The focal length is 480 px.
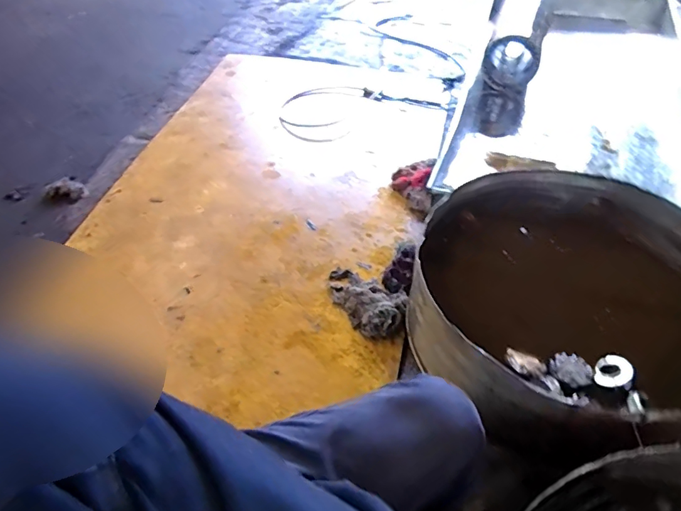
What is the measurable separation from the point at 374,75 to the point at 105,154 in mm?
995

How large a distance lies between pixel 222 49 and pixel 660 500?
1.988 metres

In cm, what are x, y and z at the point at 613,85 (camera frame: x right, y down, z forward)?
(86.5, -54.0, 151.3)

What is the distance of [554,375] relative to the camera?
0.727m

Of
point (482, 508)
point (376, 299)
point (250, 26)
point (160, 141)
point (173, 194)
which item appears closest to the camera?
point (482, 508)

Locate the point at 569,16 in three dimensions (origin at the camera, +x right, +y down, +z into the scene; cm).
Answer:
(83.7, -87.6, 174.9)

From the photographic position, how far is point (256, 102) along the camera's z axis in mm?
1681

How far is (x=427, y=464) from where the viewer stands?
51.5cm

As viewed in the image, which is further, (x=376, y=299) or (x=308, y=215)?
(x=308, y=215)

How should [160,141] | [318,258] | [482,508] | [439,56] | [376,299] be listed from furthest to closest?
[439,56] > [160,141] > [318,258] > [376,299] > [482,508]

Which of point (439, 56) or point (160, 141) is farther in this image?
point (439, 56)

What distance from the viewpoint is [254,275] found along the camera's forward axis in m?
1.211

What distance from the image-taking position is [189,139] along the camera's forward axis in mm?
1540

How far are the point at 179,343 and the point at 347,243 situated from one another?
48.4cm

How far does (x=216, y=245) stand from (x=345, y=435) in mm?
878

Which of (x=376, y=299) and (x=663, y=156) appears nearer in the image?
(x=376, y=299)

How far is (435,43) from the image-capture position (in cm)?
189.0

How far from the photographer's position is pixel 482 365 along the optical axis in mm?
758

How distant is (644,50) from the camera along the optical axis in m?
1.556

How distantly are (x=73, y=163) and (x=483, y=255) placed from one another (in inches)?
52.53

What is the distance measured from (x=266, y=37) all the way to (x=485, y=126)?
1080 mm

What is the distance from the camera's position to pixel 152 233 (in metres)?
1.321

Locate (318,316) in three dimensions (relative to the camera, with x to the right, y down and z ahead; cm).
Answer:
(-5.1, 14.3, 113.0)
